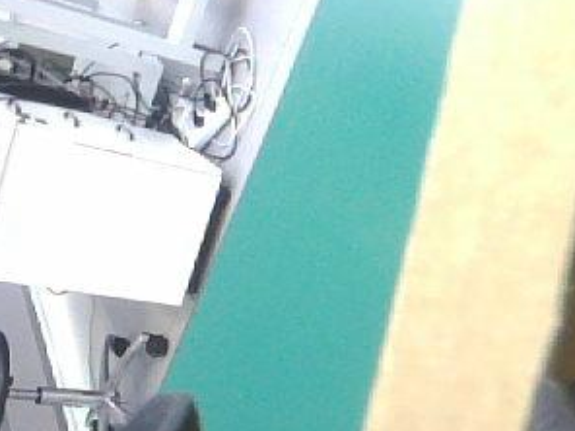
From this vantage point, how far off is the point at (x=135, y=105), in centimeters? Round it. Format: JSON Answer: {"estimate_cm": 290}
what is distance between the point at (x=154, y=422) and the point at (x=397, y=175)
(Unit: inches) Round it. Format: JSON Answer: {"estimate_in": 15}
